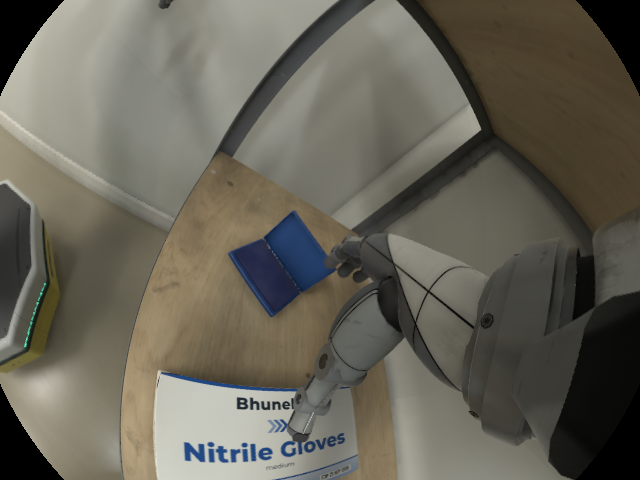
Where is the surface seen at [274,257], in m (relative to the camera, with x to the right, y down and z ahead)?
(-0.071, 0.027, 0.326)

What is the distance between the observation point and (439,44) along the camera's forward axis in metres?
0.227

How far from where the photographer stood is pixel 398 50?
1.183ft

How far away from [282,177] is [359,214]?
0.910 feet

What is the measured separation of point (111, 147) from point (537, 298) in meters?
0.971

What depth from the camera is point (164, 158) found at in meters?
0.539

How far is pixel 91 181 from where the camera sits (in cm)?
49.9

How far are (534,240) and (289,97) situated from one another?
640 mm

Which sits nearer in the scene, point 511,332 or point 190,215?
point 511,332

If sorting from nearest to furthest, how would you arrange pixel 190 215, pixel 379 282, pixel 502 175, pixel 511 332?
pixel 511 332 < pixel 379 282 < pixel 190 215 < pixel 502 175

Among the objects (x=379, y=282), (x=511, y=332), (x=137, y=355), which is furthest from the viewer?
(x=137, y=355)

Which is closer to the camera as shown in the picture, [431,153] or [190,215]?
[190,215]

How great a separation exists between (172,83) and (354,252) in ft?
2.140

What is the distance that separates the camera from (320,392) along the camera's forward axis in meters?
0.098

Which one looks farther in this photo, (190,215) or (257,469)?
(190,215)

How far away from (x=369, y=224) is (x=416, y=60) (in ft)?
1.632

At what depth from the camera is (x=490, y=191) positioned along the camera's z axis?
348 mm

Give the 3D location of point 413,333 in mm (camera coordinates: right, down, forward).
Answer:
(31, 31, 61)

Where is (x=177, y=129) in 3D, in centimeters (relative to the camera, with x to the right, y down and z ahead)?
(-43.1, -33.5, 47.7)

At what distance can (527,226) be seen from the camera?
0.855 ft

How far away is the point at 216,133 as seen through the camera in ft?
1.688

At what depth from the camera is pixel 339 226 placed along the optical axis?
1.852 ft

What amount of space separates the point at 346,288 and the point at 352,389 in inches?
8.17
